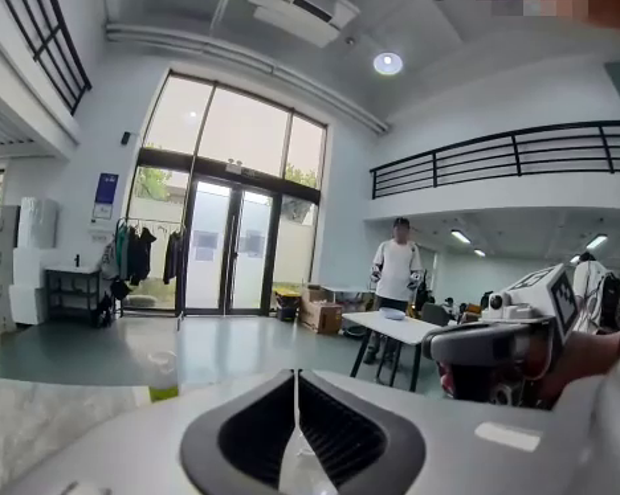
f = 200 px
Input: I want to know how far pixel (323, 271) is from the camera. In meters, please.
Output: approx. 3.93 m
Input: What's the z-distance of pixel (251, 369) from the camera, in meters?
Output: approx. 1.68 m
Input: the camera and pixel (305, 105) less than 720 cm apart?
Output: yes
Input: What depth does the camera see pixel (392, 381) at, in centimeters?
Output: approx. 125 cm
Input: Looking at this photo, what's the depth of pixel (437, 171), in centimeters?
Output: approx. 340 cm
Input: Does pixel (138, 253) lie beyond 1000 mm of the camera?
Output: yes
